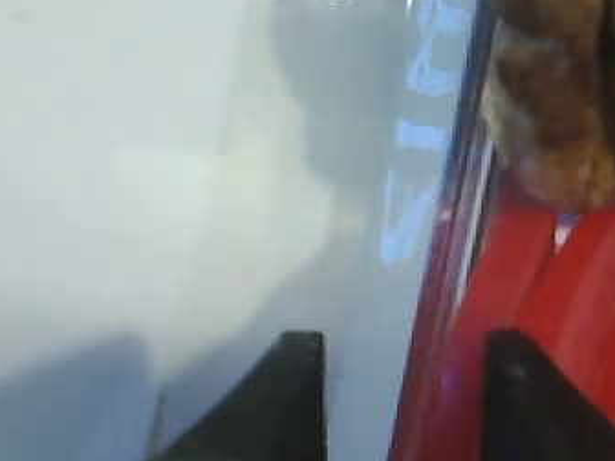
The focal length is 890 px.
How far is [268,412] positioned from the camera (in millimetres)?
94

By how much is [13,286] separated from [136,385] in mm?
30

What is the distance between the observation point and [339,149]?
0.184 metres

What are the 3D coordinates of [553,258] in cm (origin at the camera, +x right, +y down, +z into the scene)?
(3.9, 0.5, 14.0)

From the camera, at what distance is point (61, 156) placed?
18.0cm

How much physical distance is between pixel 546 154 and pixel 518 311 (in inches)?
0.96

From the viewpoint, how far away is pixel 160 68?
0.591 feet

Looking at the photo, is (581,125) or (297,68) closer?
(581,125)

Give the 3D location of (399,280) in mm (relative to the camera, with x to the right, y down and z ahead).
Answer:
(19, 11, 187)

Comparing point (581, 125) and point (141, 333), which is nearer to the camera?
point (581, 125)

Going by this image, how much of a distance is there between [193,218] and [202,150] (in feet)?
0.045

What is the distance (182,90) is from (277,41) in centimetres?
2.1

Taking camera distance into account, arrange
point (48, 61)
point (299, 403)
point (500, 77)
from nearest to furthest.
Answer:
point (299, 403), point (500, 77), point (48, 61)

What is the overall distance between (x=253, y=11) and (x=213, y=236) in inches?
1.81

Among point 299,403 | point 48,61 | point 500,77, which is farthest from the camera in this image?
point 48,61

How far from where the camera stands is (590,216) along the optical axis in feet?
0.471

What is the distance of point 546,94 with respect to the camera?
126 millimetres

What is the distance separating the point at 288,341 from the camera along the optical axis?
116 mm

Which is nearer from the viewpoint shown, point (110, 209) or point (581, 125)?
point (581, 125)

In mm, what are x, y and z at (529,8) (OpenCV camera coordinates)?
(31, -31, 120)

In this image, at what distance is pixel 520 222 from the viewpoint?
0.460ft

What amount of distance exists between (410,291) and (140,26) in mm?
76

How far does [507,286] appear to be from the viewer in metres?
0.136
